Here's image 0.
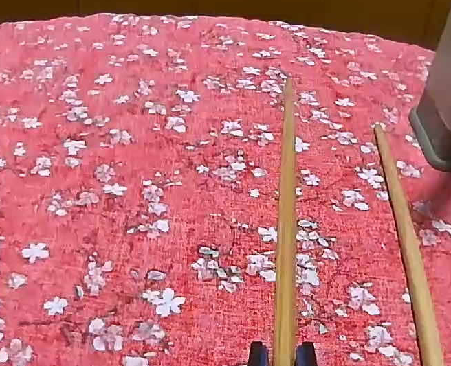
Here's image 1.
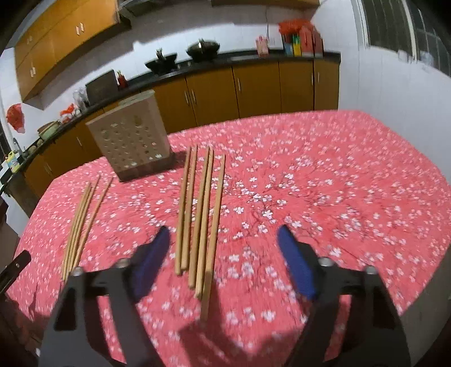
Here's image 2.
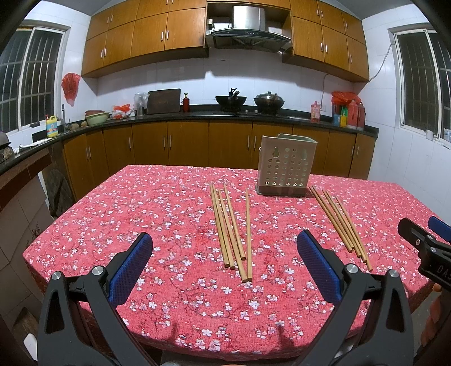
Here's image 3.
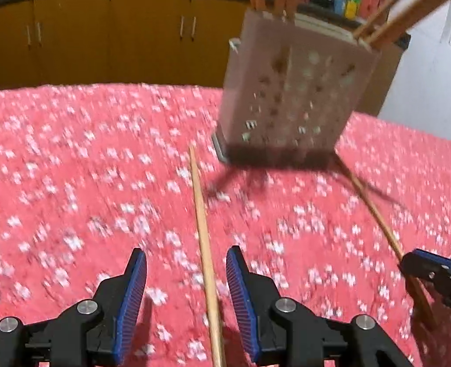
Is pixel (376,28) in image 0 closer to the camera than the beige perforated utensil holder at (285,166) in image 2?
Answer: No
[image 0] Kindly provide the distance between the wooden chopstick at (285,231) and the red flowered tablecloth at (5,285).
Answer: 4.3 inches
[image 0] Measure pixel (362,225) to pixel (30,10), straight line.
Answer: 56.4 inches
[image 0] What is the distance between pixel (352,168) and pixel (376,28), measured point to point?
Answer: 50.6 inches
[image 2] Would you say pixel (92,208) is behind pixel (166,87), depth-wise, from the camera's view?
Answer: No
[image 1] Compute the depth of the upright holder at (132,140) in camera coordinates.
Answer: 10.7 inches
